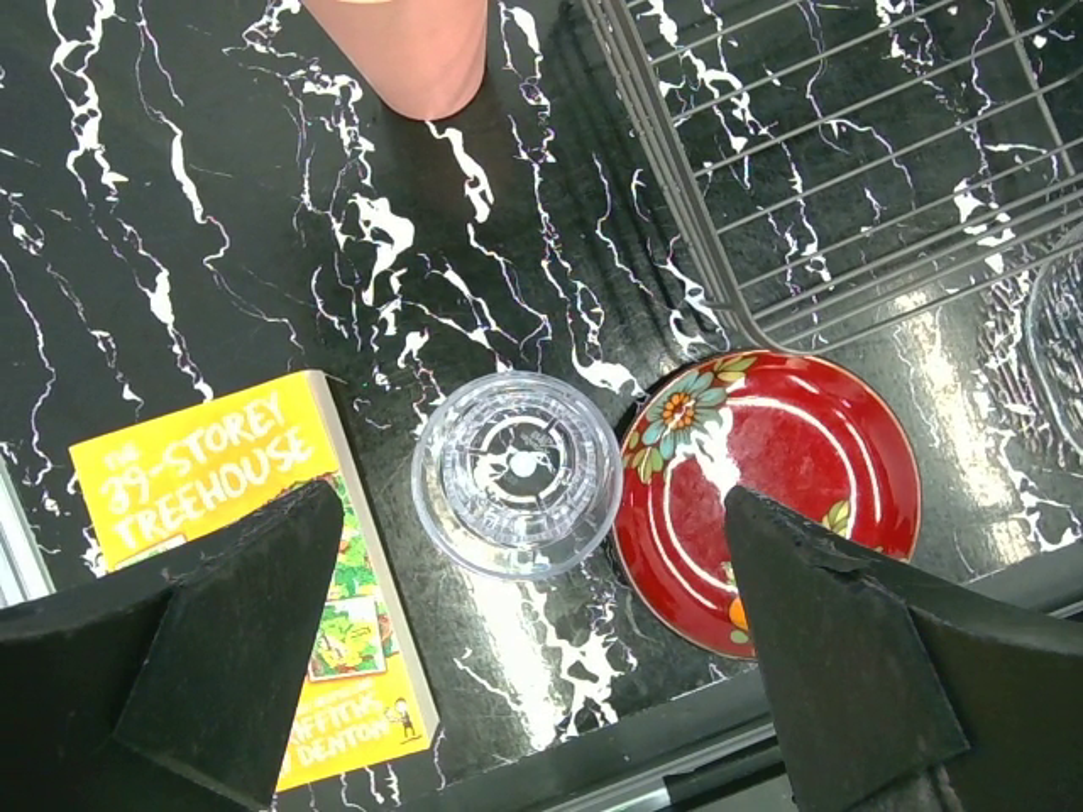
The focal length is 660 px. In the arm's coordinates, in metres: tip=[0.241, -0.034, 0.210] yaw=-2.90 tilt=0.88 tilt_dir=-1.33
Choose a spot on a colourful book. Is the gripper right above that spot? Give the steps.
Colourful book: at (175, 477)
Where the gripper would land: (540, 453)
Gap right in the picture ≈ -0.182 m
Gap up in the picture ≈ -0.012 m
Picture right, in the arm's axes = (cos(yaw), sin(yaw)) = (cos(-2.90), sin(-2.90)) = (-0.971, -0.239)
Picture up, in the arm's axes = (-sin(yaw), cos(yaw)) = (0.239, -0.971)
Move = gap right · picture right + gap up · picture up = -0.182 · (-0.971, -0.239) + (-0.012) · (0.239, -0.971) = (0.174, 0.055) m
Goal = tip + move = (0.241, -0.034) + (0.174, 0.055) = (0.415, 0.021) m
Distance to move = √(0.174² + 0.055²) = 0.182 m
Lined up (within 0.02 m)? 0.182 ≥ 0.02, so no
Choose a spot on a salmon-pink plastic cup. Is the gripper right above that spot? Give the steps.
Salmon-pink plastic cup: at (418, 49)
Where the gripper would land: (540, 453)
Gap right in the picture ≈ -0.051 m
Gap up in the picture ≈ 0.167 m
Picture right, in the arm's axes = (cos(yaw), sin(yaw)) = (cos(-2.90), sin(-2.90)) = (-0.971, -0.239)
Picture up, in the arm's axes = (-sin(yaw), cos(yaw)) = (0.239, -0.971)
Move = gap right · picture right + gap up · picture up = -0.051 · (-0.971, -0.239) + 0.167 · (0.239, -0.971) = (0.089, -0.150) m
Goal = tip + move = (0.241, -0.034) + (0.089, -0.150) = (0.330, -0.184) m
Distance to move = √(0.089² + (-0.150)²) = 0.174 m
Lined up (within 0.02 m)? 0.174 ≥ 0.02, so no
